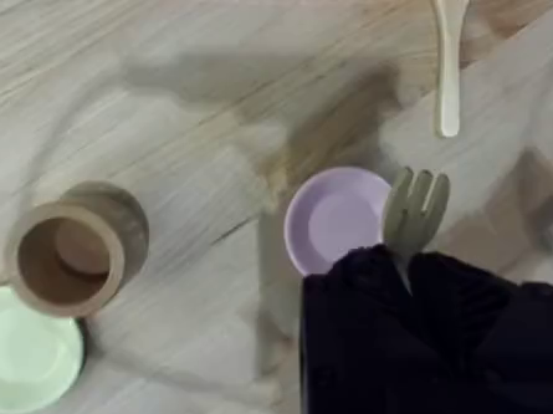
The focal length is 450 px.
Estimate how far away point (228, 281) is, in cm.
29.4
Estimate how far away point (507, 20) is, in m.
0.30
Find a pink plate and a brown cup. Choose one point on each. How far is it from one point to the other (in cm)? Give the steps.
Pink plate: at (332, 219), depth ≈ 29.3 cm
Brown cup: at (78, 240), depth ≈ 26.8 cm
Gap in the image plane ≈ 15.3 cm
Depth gap = 29.3 - 26.8 = 2.5 cm
Distance = √(gap in the image plane² + depth gap²) = √(15.3² + 2.5²) = 15.5 cm
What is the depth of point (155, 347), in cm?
29.3
